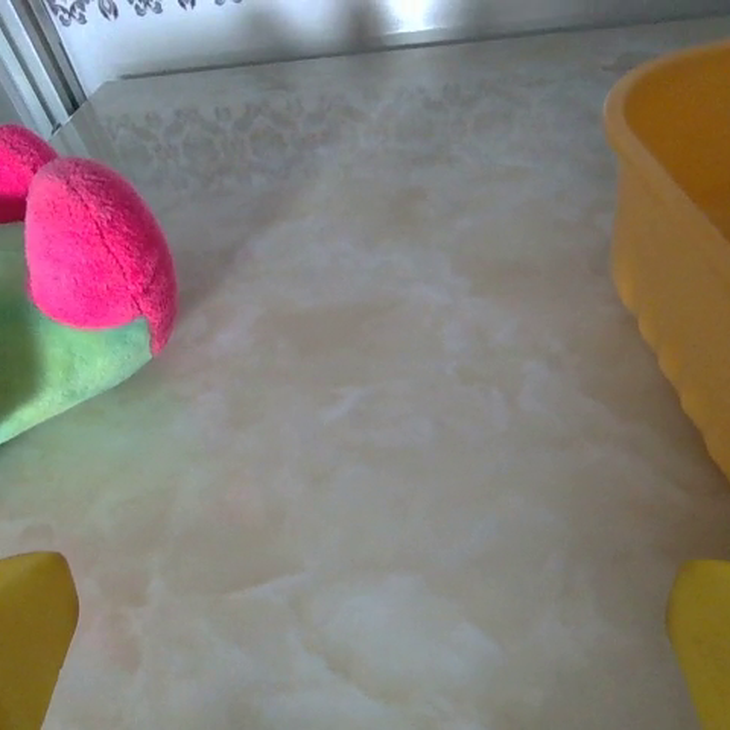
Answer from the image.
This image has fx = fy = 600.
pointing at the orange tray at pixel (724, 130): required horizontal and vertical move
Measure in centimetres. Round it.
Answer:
Right by 12 cm and up by 6 cm
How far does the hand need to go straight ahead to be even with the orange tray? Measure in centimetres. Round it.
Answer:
14 cm
